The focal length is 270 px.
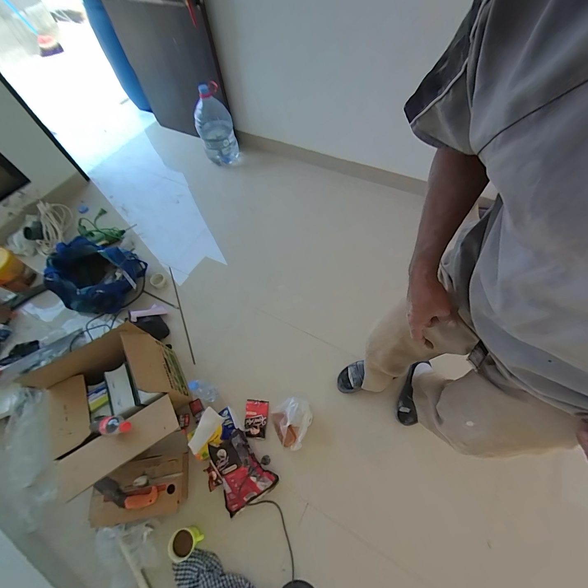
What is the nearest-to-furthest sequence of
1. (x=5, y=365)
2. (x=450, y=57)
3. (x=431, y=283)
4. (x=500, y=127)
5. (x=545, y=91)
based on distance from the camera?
(x=545, y=91) → (x=500, y=127) → (x=450, y=57) → (x=431, y=283) → (x=5, y=365)

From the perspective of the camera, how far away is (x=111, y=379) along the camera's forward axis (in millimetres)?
1017

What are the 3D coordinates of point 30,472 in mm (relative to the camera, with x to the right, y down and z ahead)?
(-1015, 688, 1033)

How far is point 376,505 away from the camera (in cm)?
100.0

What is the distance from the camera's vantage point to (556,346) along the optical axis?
1.023ft

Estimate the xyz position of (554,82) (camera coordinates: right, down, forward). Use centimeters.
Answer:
(16.4, -13.3, 16.9)

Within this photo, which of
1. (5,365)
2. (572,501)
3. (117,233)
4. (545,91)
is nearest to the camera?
(545,91)

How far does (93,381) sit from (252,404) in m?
0.63

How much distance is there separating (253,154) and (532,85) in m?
1.99

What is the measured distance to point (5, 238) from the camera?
163.6 centimetres

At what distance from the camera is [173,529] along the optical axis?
93.5cm

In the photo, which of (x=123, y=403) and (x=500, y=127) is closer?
(x=500, y=127)

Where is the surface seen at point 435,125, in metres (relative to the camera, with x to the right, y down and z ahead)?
(0.203, -0.242, 0.384)

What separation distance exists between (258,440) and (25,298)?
1.50 metres

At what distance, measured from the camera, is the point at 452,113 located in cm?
32.7

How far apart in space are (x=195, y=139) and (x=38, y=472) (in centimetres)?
202.7

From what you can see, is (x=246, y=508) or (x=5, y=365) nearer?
(x=246, y=508)

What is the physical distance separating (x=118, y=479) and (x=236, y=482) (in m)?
0.45

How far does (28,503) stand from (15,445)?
221 mm

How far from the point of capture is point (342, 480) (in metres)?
1.03

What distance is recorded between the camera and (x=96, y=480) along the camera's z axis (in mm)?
849

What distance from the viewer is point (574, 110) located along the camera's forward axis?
0.16m

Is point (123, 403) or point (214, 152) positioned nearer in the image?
point (123, 403)
